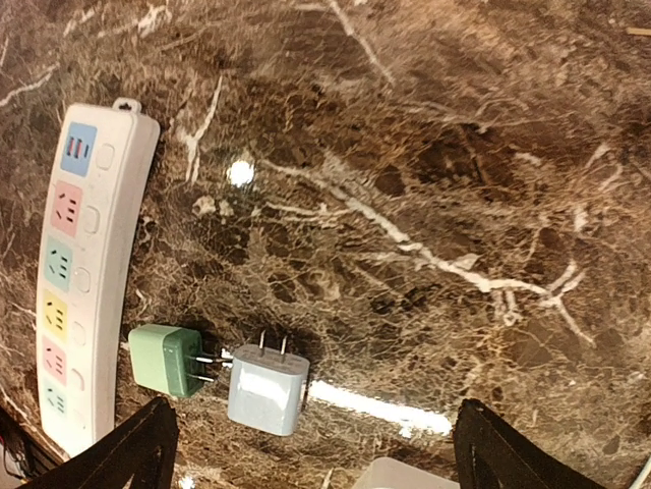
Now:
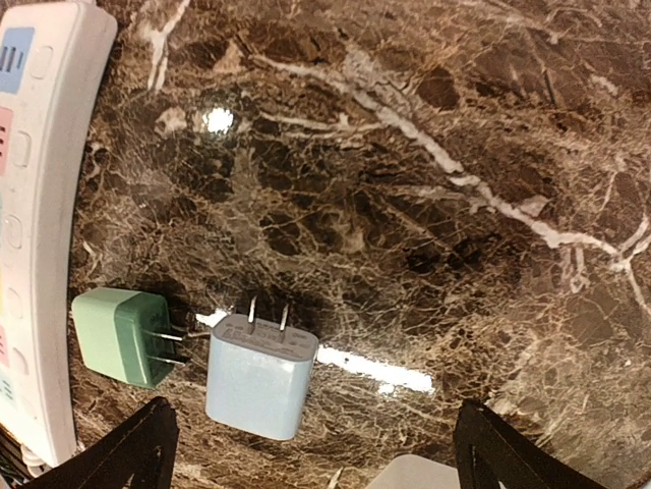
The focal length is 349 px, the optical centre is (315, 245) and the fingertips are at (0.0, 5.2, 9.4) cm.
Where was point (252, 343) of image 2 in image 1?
[261, 362]
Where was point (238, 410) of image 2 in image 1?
[250, 412]
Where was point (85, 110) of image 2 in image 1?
[139, 193]
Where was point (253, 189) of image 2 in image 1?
[263, 256]
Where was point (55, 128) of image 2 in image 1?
[118, 206]
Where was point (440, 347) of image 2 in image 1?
[401, 369]
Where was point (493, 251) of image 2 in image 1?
[435, 296]
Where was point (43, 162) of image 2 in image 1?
[109, 230]
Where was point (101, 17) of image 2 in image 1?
[148, 124]
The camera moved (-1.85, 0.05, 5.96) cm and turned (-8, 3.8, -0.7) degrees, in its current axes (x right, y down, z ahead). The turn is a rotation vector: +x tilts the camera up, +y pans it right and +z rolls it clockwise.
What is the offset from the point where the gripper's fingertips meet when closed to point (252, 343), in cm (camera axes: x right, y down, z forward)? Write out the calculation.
In image 1: (261, 362)
Lens distortion: too large to triangulate
Depth ≈ 12.7 cm
Right of the camera ≈ -2.4 cm
Down from the camera ≈ 3.7 cm
Offset = (right, down, depth) − fingertips = (-2.4, 3.7, 12.7) − (0.0, 5.2, 9.4) = (-2.4, -1.5, 3.3) cm
Would the fingertips close on that exact spot? no
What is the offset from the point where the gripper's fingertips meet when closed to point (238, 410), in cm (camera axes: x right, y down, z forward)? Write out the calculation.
In image 1: (250, 412)
Lens distortion: too large to triangulate
Depth ≈ 12.9 cm
Right of the camera ≈ -3.1 cm
Down from the camera ≈ 6.7 cm
Offset = (right, down, depth) − fingertips = (-3.1, 6.7, 12.9) − (0.0, 5.2, 9.4) = (-3.1, 1.5, 3.5) cm
Would the fingertips close on that exact spot? no
